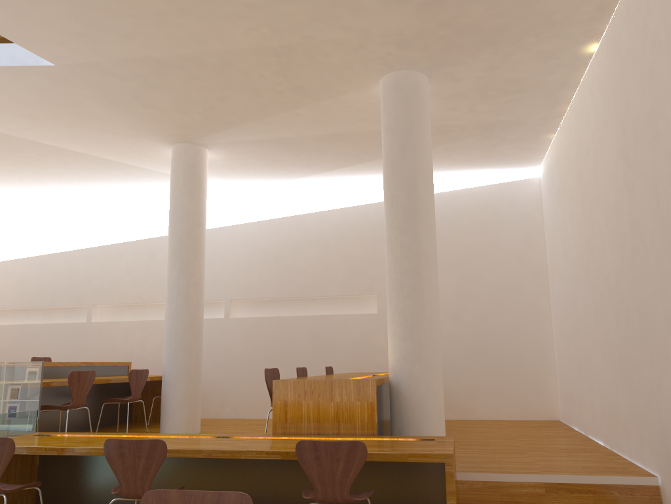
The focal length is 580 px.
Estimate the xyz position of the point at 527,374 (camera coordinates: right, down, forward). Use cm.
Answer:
(242, 154, 732)

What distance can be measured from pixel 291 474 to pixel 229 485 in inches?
18.2

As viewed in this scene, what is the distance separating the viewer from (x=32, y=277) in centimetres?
905

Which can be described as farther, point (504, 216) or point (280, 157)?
point (504, 216)

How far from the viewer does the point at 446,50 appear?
4.62 meters

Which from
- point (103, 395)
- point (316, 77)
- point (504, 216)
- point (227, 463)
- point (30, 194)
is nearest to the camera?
point (227, 463)

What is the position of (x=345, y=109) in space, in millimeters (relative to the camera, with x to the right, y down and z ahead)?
(94, -1411, 5779)

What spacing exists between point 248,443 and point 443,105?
3681mm

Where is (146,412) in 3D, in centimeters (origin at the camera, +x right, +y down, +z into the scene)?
(-251, 213, 771)

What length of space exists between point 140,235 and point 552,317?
238 inches

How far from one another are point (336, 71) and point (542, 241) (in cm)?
399

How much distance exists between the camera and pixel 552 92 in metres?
5.38

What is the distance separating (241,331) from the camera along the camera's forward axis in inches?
323

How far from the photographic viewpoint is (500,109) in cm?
576

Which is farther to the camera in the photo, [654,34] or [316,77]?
[316,77]

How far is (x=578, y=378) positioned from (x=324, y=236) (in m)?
3.79

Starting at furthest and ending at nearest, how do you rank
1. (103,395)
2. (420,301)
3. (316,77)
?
(103,395) → (316,77) → (420,301)

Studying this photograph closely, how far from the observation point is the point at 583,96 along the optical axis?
5.09 meters

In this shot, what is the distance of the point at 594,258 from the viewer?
16.5 feet

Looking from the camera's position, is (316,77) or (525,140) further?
(525,140)

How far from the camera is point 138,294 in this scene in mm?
8629

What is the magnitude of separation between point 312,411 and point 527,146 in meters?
4.34

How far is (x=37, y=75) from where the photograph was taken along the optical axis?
530 cm
